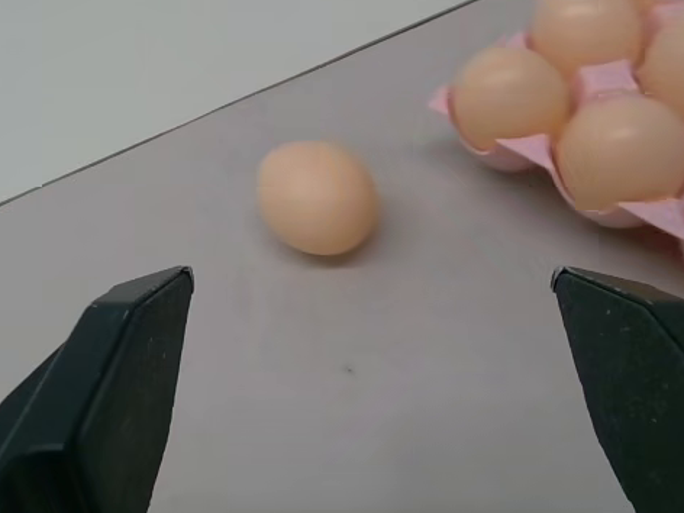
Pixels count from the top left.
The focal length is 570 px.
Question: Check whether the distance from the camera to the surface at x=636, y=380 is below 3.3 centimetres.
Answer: no

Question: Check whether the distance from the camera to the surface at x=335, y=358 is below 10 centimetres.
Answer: no

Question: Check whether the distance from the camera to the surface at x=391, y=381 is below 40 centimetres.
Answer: yes

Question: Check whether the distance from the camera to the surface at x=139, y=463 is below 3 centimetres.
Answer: no

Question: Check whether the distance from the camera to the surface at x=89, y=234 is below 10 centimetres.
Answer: no

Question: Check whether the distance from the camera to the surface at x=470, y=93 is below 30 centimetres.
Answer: yes

